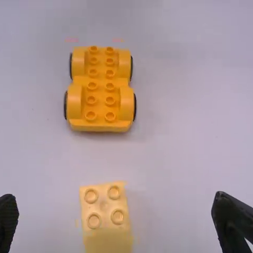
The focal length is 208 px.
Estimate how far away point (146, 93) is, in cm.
21.5
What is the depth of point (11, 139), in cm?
18.0
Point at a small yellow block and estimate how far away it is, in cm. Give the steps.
Pixel: (106, 211)
Edge pixels: (81, 220), (128, 216)
Span in pixels = √((128 − 81)² + (220 − 216)²) = 47 px
Real span ≈ 3.1 cm
Depth = focal length × real span ÷ span in pixels = 208 × 3.1 ÷ 47 = 13.7 cm
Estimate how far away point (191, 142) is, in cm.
19.1
